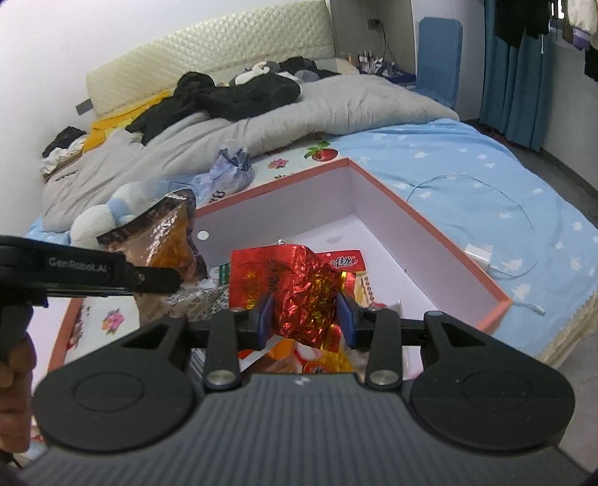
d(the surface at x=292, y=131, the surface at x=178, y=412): 75.8 cm.
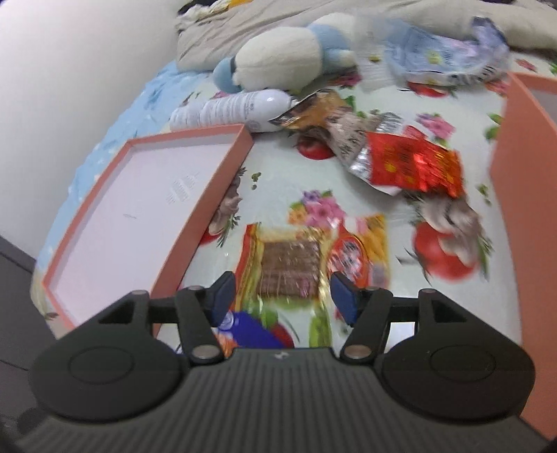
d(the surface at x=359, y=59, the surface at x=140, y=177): 41.6 cm.
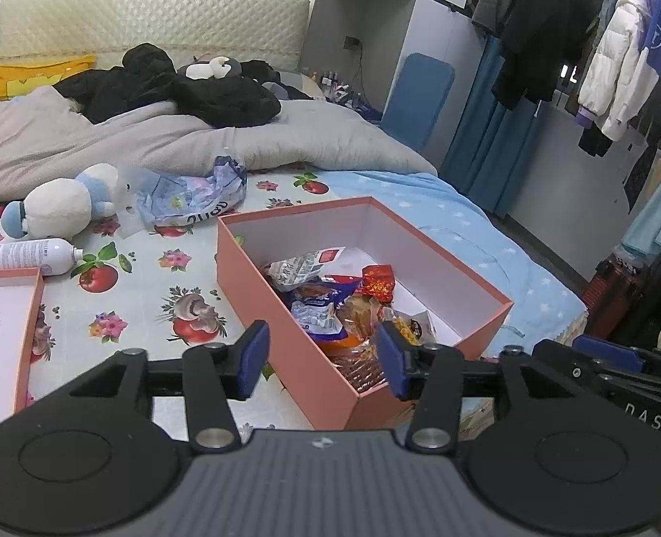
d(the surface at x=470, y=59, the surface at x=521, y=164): 80.9 cm.
